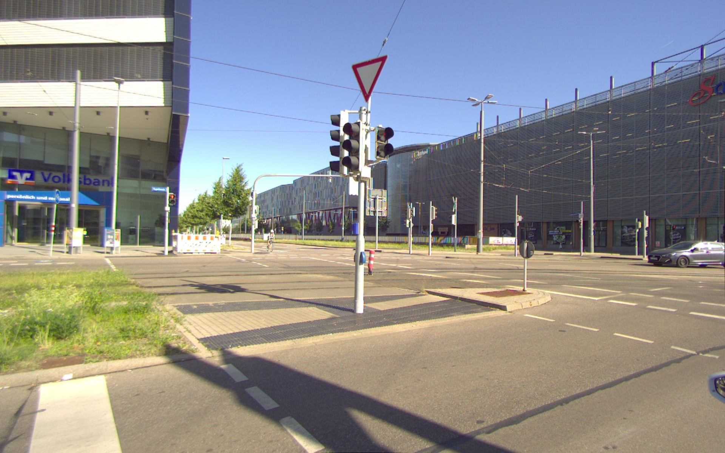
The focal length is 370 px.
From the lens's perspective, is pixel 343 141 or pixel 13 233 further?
pixel 13 233

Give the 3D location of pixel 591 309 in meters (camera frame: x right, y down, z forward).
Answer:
(4.32, 1.47, 7.09)

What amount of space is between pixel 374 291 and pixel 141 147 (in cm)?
2958

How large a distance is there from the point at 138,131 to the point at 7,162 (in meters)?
10.2

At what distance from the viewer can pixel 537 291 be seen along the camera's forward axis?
27.4ft

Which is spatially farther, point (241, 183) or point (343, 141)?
point (241, 183)

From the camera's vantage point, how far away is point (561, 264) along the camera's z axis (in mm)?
17974

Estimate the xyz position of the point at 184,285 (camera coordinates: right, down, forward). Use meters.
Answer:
(-4.29, 1.27, 8.80)

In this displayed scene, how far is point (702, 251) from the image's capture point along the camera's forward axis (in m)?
20.5

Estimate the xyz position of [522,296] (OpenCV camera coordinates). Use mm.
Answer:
(3216, 1330, 7634)

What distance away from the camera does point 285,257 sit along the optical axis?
60.0 ft

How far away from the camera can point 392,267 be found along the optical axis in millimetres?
14625

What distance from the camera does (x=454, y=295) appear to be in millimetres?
7938

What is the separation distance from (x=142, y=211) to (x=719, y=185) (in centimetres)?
6409

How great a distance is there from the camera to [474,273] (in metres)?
12.7

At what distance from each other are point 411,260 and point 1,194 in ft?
87.3

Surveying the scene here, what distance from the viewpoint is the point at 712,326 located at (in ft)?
19.7

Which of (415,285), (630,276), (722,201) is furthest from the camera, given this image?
(722,201)

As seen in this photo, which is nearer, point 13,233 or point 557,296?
point 557,296

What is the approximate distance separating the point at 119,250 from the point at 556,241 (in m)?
62.4

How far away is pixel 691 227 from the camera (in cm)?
4730

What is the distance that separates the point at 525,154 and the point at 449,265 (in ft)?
196

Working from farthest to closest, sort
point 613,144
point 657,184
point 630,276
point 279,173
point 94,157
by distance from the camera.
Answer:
point 613,144 → point 657,184 → point 94,157 → point 279,173 → point 630,276
